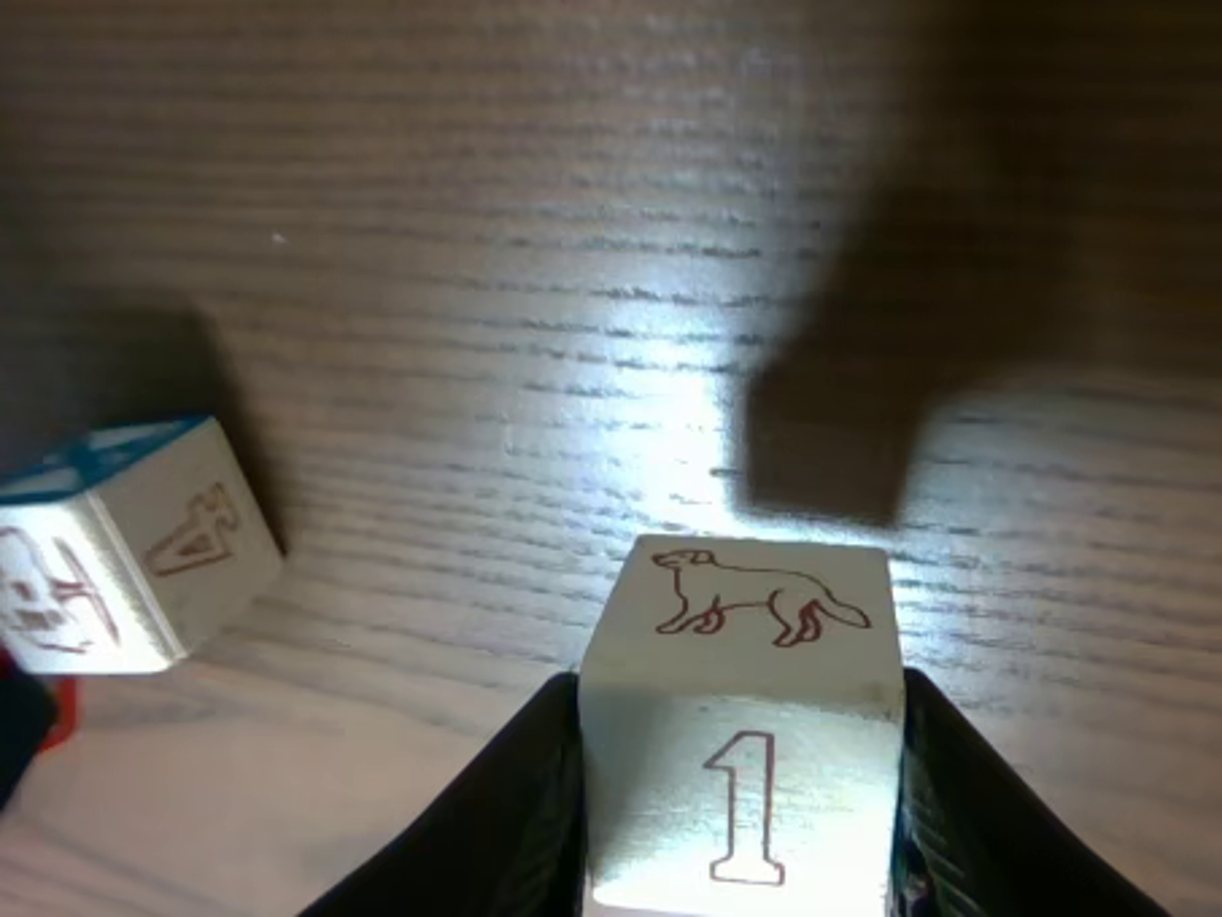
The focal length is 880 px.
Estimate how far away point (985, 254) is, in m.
0.105
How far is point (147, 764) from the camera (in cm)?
19.4
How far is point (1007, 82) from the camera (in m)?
0.097
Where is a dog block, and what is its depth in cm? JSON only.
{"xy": [743, 662], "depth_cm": 8.6}
